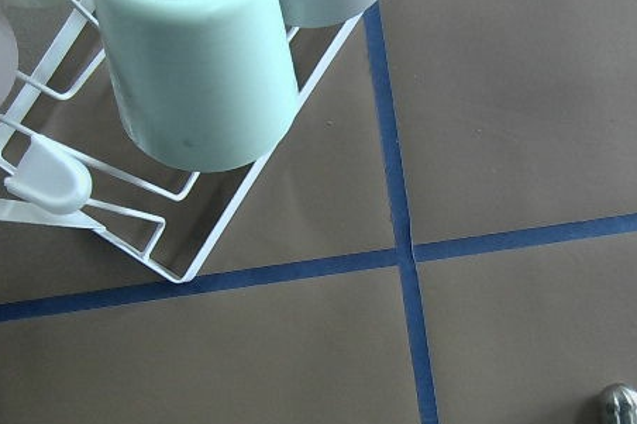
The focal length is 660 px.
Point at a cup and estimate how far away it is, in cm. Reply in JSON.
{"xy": [189, 14], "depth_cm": 20.8}
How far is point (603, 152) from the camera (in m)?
0.359
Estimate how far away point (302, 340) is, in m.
0.362
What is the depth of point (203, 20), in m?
0.211
